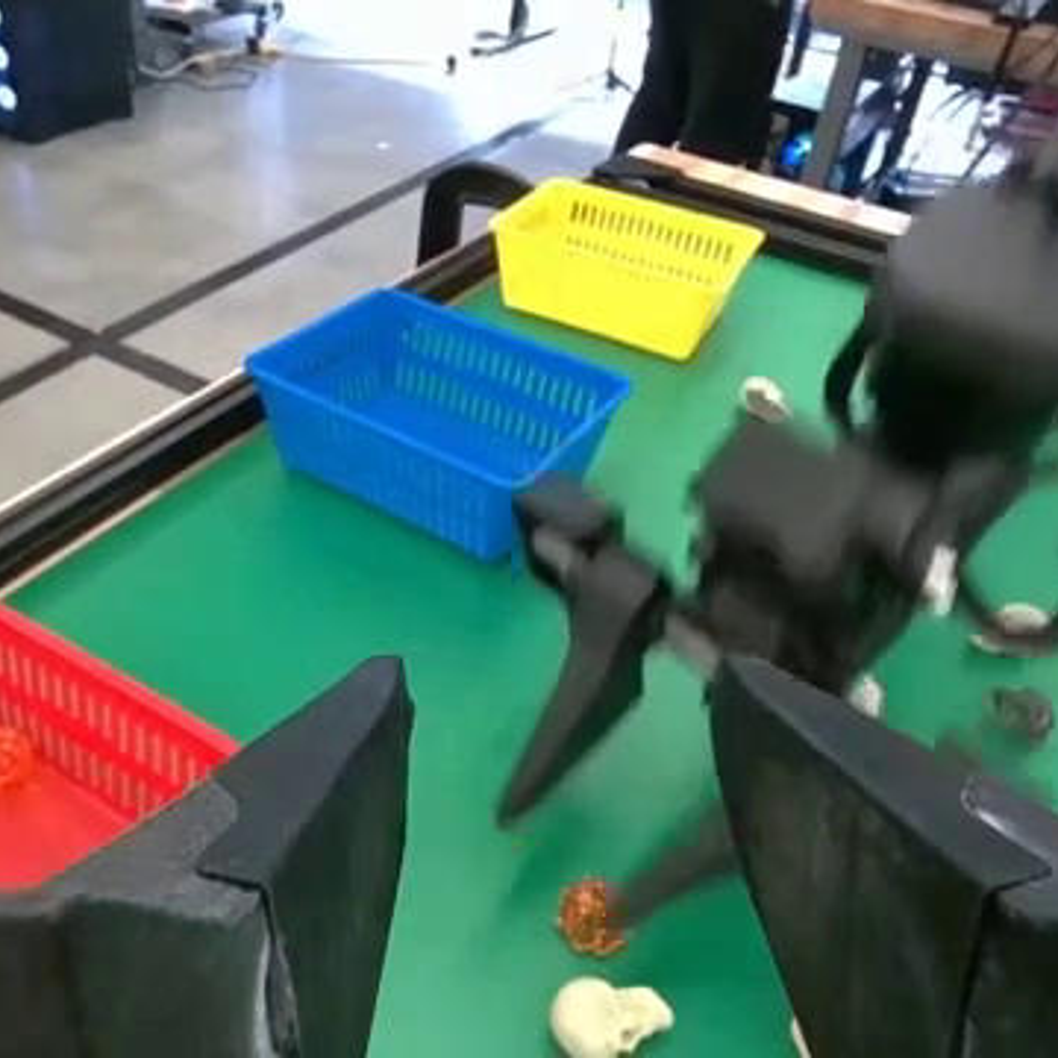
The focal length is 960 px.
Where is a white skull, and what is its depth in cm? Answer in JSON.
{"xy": [603, 1015], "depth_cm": 26.3}
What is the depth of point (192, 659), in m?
0.37
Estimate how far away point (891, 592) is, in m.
0.26
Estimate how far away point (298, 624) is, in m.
0.39
